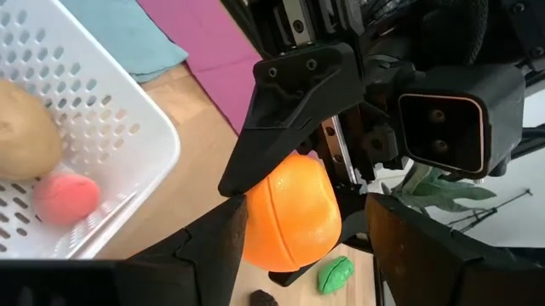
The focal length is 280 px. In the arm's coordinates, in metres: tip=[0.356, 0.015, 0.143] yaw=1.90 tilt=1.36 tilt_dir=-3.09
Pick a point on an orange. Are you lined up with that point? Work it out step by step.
Orange: pixel (294, 216)
Where the gripper would land, going straight down: (262, 222)
Offset right in the image ≈ 0.003 m
Offset up in the image ≈ -0.002 m
Image right, in the arm's axes = (cos(yaw), sin(yaw)) = (cos(1.90), sin(1.90)) = (-0.323, 0.946)
Image up, in the arm's axes = (-sin(yaw), cos(yaw)) = (-0.946, -0.323)
Move = offset right * image right + offset up * image up = 0.003 * (-0.323, 0.946) + (-0.002) * (-0.946, -0.323) = (0.001, 0.003) m
New position = tip + move = (0.356, 0.015) + (0.001, 0.003) = (0.357, 0.018) m
Distance to move = sqrt(0.001^2 + 0.003^2) = 0.003 m
Lined up (within 0.02 m)? 0.003 < 0.02, so yes
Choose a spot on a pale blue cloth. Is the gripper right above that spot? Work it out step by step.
Pale blue cloth: pixel (116, 20)
Where the gripper would land, going straight down: (262, 222)
Offset right in the image ≈ -0.120 m
Offset up in the image ≈ 0.245 m
Image right, in the arm's axes = (cos(yaw), sin(yaw)) = (cos(1.90), sin(1.90)) = (-0.323, 0.946)
Image up, in the arm's axes = (-sin(yaw), cos(yaw)) = (-0.946, -0.323)
Move = offset right * image right + offset up * image up = -0.120 * (-0.323, 0.946) + 0.245 * (-0.946, -0.323) = (-0.193, -0.193) m
New position = tip + move = (0.356, 0.015) + (-0.193, -0.193) = (0.163, -0.178) m
Distance to move = sqrt((-0.193)^2 + (-0.193)^2) = 0.273 m
Lined up (within 0.02 m)? 0.273 >= 0.02, so no
